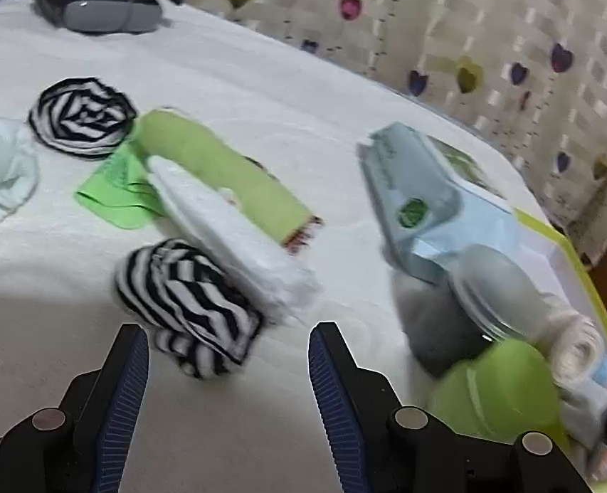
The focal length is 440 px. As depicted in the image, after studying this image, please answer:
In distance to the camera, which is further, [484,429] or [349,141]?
[349,141]

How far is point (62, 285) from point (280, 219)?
0.11m

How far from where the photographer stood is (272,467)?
16.8 centimetres

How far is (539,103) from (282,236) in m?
0.92

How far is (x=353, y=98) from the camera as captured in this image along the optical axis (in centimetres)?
51.9

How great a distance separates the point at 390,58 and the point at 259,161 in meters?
0.56

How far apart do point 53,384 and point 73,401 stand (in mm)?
85

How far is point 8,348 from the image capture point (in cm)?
14.6

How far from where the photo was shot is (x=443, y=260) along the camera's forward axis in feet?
0.91

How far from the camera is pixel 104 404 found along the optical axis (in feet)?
0.27

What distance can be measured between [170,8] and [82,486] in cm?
59.2

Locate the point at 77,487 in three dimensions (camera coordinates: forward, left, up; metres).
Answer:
(0.062, 0.038, -0.044)

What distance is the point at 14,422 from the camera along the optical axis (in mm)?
128

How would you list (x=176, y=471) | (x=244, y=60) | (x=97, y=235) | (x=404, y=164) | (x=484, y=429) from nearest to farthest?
(x=176, y=471) → (x=484, y=429) → (x=97, y=235) → (x=404, y=164) → (x=244, y=60)

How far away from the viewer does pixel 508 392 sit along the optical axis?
17.5 cm

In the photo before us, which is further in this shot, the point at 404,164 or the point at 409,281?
the point at 404,164

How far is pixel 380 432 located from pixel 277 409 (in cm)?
11.7

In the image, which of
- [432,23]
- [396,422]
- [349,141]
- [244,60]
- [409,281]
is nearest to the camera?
[396,422]

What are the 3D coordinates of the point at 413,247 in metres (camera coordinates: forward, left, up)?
(0.276, -0.071, -0.001)

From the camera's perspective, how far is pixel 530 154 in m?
0.95

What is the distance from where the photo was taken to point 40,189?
21.1 centimetres

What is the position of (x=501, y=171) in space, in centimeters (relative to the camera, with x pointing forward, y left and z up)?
(59.6, -29.6, 10.4)

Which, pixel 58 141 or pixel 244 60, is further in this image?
pixel 244 60
